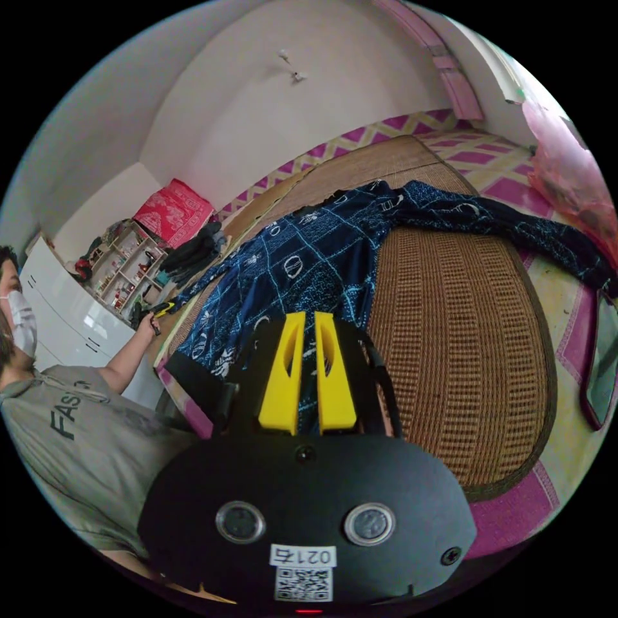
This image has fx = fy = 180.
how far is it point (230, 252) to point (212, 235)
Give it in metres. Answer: about 0.114 metres
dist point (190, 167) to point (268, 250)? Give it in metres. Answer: about 2.653 metres
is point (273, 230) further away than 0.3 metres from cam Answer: yes
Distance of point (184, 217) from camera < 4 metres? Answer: yes
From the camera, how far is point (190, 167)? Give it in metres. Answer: about 1.702 metres
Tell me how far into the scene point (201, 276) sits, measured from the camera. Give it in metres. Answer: about 0.755 metres
